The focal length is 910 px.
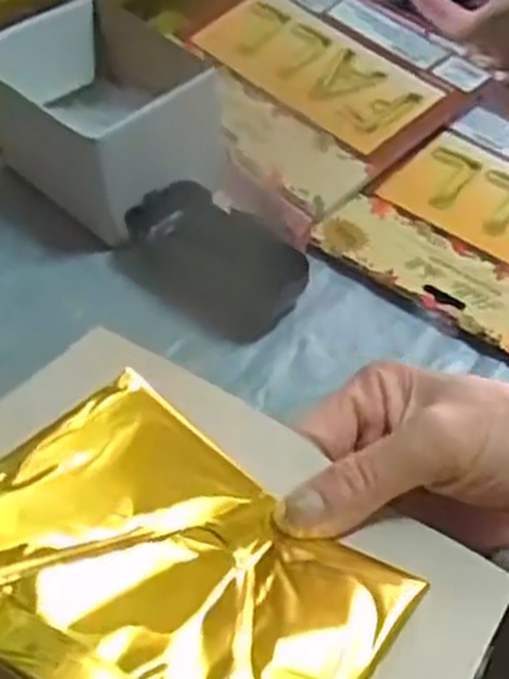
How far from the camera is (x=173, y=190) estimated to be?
0.54 m

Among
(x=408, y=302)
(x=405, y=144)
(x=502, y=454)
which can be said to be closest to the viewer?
(x=502, y=454)

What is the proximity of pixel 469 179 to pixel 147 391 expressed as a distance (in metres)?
0.30

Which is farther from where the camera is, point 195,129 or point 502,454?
point 195,129

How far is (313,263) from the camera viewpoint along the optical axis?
529 mm

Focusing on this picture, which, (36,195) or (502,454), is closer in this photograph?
(502,454)

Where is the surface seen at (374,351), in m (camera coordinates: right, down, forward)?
(0.065, 0.007, 0.488)

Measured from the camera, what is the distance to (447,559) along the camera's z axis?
32.7 cm

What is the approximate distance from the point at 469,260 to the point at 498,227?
3.1 centimetres

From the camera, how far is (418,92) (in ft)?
1.94

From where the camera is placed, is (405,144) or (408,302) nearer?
(408,302)

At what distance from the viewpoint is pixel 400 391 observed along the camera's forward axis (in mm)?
356

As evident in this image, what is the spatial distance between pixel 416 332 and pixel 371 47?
0.747ft

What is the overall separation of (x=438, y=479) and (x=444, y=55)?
0.37 meters

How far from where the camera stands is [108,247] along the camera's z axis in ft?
1.83

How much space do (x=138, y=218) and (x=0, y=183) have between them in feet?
0.36

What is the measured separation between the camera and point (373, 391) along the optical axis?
355mm

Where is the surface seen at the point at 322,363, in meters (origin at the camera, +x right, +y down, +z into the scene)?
(0.037, 0.013, 0.482)

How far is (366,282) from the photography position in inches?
20.36

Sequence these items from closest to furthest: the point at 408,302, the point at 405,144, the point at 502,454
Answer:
the point at 502,454 → the point at 408,302 → the point at 405,144

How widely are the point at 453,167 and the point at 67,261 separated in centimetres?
23.9

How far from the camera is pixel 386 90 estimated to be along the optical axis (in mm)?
595

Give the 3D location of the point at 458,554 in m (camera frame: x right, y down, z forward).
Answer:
(0.076, 0.080, 0.329)
